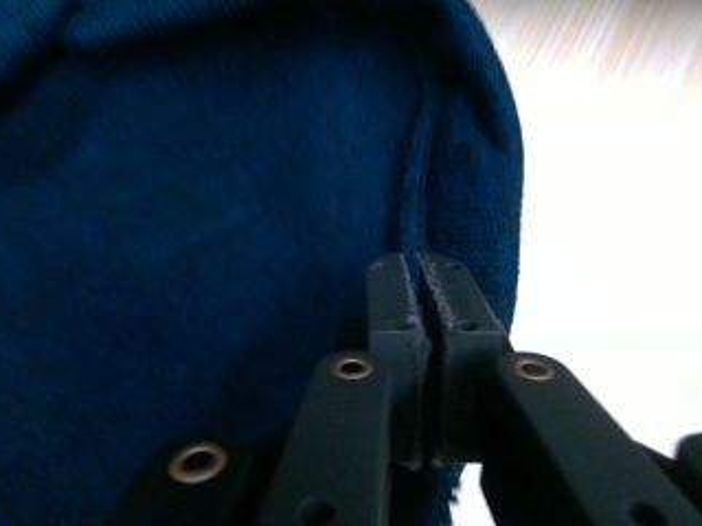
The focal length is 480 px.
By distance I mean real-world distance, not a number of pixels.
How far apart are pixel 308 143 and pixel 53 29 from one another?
0.198 feet

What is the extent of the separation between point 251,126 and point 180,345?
5.3 centimetres

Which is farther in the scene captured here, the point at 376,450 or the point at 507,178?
the point at 507,178

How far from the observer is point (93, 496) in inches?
3.53

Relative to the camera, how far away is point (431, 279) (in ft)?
0.288

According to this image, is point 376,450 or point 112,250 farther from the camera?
point 112,250

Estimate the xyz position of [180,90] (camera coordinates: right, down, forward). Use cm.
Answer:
(-4.0, -4.1, 11.3)

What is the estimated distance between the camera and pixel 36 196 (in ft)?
0.338

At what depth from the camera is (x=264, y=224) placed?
107 millimetres

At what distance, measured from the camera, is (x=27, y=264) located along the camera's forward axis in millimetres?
99

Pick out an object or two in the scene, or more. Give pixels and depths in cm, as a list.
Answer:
- blue cloth (178, 220): 10.5 cm

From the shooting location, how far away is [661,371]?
5.25 inches

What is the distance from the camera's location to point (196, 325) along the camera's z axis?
0.100 m

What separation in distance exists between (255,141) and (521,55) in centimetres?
9.1

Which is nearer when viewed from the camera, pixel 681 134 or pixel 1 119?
pixel 1 119

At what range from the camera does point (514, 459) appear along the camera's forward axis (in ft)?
0.195

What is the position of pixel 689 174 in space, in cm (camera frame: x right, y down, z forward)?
(10.9, -2.9, 14.8)

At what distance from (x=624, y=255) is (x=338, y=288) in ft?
0.299
